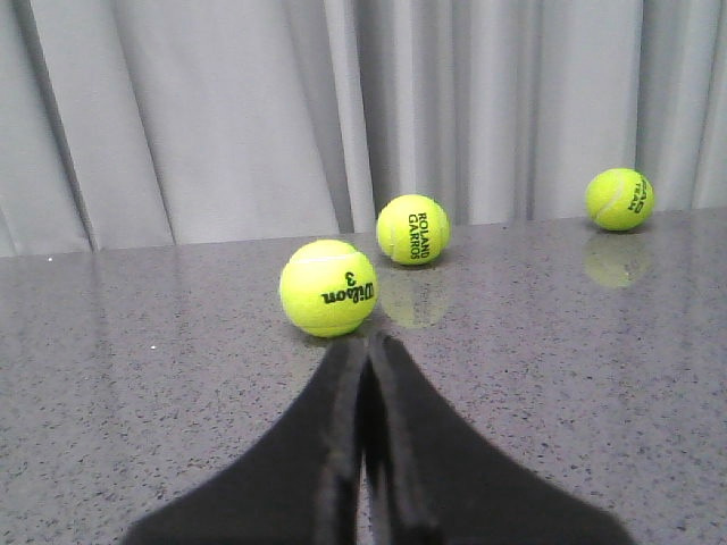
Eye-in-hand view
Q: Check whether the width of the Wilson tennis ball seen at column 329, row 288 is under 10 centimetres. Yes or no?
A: Yes
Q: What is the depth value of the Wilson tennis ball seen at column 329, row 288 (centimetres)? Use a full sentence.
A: Along the camera's viewing axis, the Wilson tennis ball seen at column 329, row 288 is 36 centimetres out.
